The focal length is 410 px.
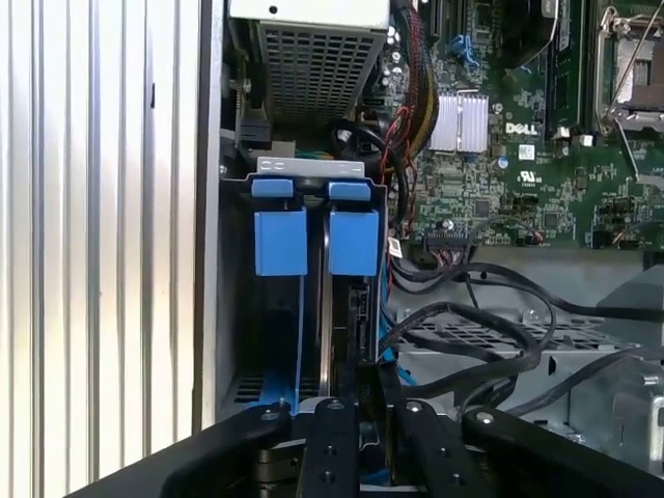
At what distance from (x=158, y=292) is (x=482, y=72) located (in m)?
0.300

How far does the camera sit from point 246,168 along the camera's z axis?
0.608ft

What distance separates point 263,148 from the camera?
0.194 meters

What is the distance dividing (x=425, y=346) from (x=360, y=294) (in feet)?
0.285

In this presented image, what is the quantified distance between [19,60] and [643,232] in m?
0.500

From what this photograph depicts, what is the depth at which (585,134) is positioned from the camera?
31.3 cm

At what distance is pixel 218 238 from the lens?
0.158 meters

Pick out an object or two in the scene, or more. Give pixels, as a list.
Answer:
- disk wire (365, 379)
- thin blue wire (300, 339)

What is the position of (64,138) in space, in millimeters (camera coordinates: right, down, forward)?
(-195, -85, 297)

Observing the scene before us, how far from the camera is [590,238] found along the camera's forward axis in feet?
1.103

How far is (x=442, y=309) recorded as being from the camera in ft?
1.042

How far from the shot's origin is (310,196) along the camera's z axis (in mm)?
180

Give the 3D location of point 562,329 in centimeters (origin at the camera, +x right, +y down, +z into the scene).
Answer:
(17.2, 5.5, 30.2)

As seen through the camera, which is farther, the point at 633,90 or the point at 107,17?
the point at 633,90

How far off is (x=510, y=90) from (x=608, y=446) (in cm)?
25.4

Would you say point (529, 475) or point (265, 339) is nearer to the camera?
point (529, 475)

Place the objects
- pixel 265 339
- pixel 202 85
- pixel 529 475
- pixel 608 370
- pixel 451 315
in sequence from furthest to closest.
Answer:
pixel 451 315
pixel 265 339
pixel 608 370
pixel 202 85
pixel 529 475

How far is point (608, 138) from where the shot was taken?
332mm
